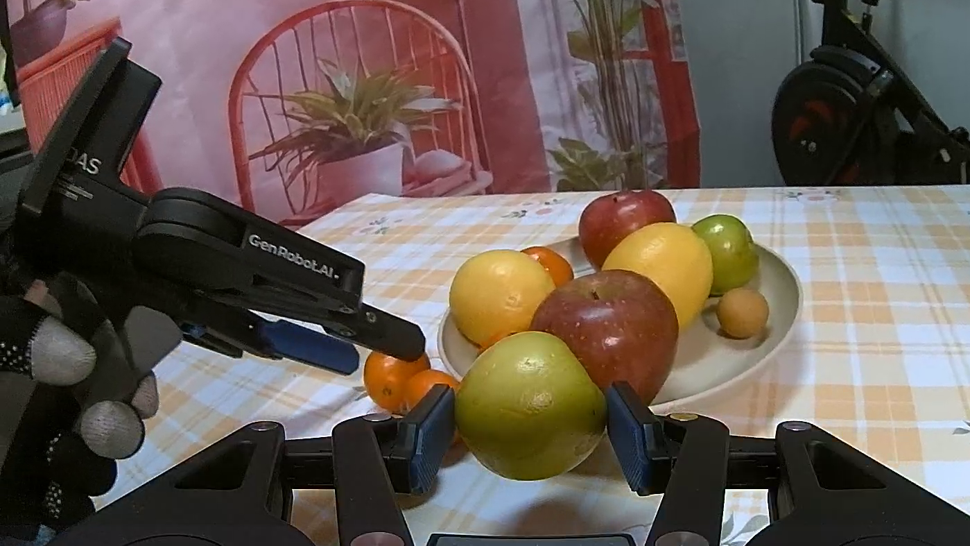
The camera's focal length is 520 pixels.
> Is the plate seen at (711, 364) most distant from the right or left edge of the photo?
left
> To move the plate seen at (711, 364) away from the middle of the image, do I slide it left or right?
right
> Assuming they are the same real size, which would fill more of this camera's frame, the dark apple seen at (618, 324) or the yellow-green fruit seen at (529, 411)?
the yellow-green fruit
